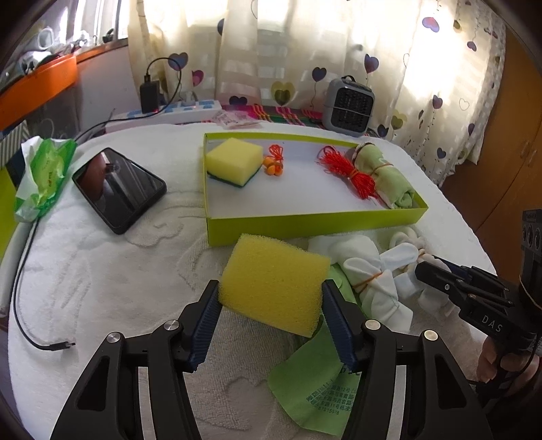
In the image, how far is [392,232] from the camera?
0.227m

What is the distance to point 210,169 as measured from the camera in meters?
0.211

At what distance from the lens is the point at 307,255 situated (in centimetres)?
12.2

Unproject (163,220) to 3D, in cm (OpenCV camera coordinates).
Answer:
(-10.4, -0.9, 18.3)

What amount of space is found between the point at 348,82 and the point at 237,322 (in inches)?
18.98

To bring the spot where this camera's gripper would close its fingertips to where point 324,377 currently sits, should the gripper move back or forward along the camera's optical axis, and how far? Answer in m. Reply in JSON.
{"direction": "back", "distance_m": 0.027}

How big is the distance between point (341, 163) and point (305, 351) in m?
0.232

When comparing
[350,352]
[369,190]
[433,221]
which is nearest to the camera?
[350,352]

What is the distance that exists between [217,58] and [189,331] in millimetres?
519

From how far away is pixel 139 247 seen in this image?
16.0cm

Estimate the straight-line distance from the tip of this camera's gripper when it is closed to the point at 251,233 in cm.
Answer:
5.3

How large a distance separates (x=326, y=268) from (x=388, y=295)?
0.213 ft

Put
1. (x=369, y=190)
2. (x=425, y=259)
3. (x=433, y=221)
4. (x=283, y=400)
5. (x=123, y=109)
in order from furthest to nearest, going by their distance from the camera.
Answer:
1. (x=123, y=109)
2. (x=433, y=221)
3. (x=369, y=190)
4. (x=425, y=259)
5. (x=283, y=400)

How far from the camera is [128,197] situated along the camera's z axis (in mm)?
179

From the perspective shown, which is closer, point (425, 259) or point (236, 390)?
point (236, 390)

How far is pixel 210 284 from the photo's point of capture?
0.109 metres

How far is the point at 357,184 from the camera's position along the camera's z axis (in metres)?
0.245

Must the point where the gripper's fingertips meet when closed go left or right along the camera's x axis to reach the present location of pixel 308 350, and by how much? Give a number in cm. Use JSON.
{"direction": "right", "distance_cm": 2.5}

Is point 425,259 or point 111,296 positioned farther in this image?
point 425,259

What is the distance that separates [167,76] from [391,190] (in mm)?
486

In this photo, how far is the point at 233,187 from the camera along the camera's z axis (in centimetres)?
22.1

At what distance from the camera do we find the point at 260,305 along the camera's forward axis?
10.8 cm

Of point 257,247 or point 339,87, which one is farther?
point 339,87

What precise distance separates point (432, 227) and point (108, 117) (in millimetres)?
652

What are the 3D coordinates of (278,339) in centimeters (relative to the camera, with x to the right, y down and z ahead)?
(0.6, 7.9, 13.5)

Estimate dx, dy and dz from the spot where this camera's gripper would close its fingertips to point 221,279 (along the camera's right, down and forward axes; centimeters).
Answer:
(-2.7, -0.6, -1.7)

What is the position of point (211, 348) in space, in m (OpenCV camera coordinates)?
(-0.040, 0.081, 0.123)
